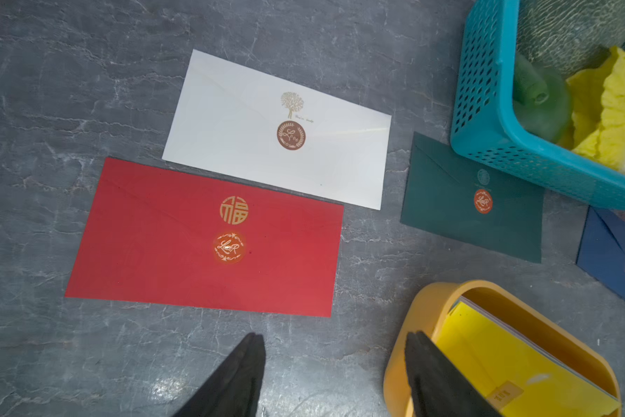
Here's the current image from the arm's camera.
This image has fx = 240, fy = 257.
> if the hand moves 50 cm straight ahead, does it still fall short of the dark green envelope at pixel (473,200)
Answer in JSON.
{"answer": false}
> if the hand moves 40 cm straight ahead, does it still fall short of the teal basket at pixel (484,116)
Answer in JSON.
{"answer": false}
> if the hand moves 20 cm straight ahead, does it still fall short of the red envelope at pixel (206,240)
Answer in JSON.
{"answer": false}
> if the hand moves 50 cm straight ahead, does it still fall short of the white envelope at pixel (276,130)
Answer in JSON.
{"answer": false}
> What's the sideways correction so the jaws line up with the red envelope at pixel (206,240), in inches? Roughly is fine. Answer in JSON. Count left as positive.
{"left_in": 5}
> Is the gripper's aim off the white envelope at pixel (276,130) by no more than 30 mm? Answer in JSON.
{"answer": false}
